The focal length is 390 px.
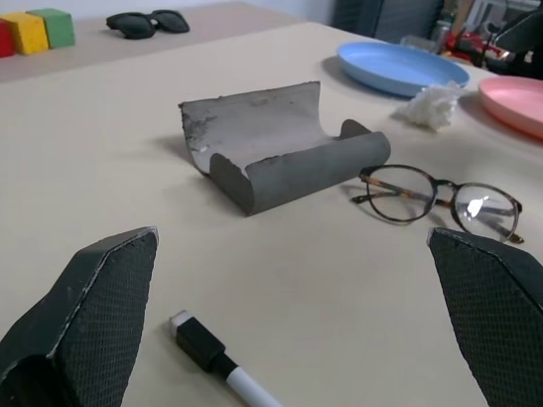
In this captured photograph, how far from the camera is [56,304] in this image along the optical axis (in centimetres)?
6.2

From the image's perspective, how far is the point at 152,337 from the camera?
18.8cm

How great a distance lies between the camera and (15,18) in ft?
1.565

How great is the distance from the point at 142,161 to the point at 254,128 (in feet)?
0.353

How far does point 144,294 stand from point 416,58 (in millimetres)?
668

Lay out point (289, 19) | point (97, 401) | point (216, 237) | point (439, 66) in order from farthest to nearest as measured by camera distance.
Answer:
1. point (289, 19)
2. point (439, 66)
3. point (216, 237)
4. point (97, 401)

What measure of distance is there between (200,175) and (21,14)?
0.396 m

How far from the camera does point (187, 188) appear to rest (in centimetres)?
29.5

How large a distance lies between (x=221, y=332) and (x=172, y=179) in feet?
0.472

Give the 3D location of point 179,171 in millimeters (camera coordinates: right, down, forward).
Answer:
(-74, -26, 311)

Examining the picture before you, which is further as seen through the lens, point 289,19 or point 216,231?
point 289,19

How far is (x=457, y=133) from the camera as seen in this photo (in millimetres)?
448

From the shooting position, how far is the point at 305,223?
27.7cm

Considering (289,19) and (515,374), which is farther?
(289,19)

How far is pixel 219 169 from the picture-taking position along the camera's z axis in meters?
0.291

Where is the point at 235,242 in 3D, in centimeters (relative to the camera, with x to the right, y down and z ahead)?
(-2.3, 2.5, 25.2)

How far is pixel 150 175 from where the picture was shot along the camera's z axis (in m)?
0.302

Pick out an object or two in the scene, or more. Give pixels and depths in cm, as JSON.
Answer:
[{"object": "crumpled white tissue", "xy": [431, 108], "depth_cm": 43.6}]
